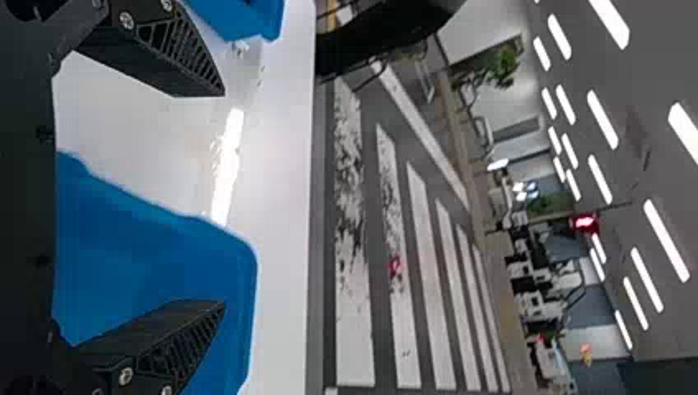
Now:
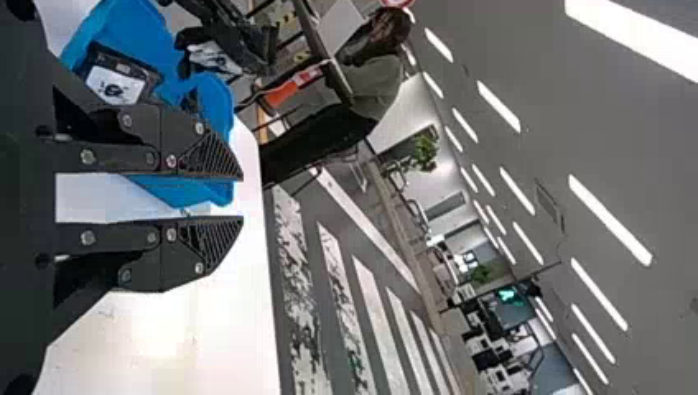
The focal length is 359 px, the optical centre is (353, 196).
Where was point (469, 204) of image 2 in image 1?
[543, 132]
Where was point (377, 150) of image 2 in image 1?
[451, 60]
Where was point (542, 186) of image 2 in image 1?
[634, 116]
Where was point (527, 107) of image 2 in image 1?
[642, 21]
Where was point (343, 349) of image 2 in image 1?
[383, 242]
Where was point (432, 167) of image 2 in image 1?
[508, 83]
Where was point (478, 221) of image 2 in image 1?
[549, 150]
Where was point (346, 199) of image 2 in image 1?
[409, 106]
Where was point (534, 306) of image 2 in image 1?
[588, 246]
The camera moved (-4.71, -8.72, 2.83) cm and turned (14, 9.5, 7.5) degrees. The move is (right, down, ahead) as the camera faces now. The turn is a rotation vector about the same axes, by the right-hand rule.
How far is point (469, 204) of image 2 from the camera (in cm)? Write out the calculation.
Match in image 1: (543, 132)
Lens distortion: small
Corrected for the turn = (543, 132) rotated by (-14, -9.5, -7.5) degrees = (466, 203)
Shift in x = 466 - 469 = -3 px, too small to triangulate
Estimated depth ≈ 771.8 cm
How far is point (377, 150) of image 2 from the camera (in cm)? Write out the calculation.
Match in image 1: (451, 60)
Lens distortion: small
Corrected for the turn = (451, 60) rotated by (-14, -9.5, -7.5) degrees = (374, 149)
Shift in x = 374 - 377 = -3 px, too small to triangulate
Estimated depth ≈ 757.1 cm
